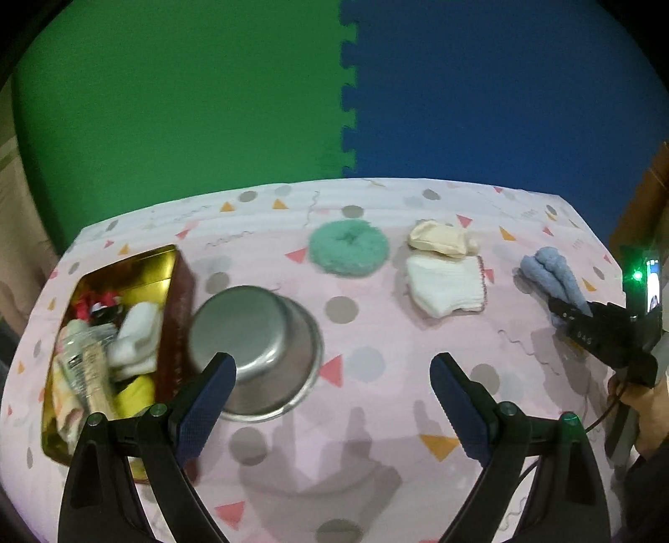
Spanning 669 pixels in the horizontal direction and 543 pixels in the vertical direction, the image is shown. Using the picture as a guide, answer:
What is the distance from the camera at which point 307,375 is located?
19.6 centimetres

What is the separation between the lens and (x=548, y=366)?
0.612ft

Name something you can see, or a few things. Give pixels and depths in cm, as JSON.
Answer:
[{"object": "gold tin", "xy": [126, 267], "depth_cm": 23.7}, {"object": "steel bowl", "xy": [255, 347], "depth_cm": 17.5}]

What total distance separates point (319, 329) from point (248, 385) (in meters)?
0.085

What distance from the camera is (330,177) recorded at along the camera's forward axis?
0.423 metres

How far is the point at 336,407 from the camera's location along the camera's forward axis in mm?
182

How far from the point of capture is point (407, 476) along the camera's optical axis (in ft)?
0.468

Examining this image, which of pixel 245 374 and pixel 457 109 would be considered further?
pixel 457 109

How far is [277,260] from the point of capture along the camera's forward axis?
0.288m

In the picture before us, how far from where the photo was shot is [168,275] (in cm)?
26.5

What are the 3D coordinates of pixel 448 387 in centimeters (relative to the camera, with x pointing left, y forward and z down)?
(-4.6, 8.9, 4.1)

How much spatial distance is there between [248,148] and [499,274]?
0.412 meters

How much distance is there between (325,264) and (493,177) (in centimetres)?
41.0

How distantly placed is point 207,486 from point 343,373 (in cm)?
14.8

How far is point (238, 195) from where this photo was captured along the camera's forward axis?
0.386 metres

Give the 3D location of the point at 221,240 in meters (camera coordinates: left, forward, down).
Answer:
(0.147, 0.316, -0.057)

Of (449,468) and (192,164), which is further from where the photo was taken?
(192,164)

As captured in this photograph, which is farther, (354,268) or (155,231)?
(155,231)
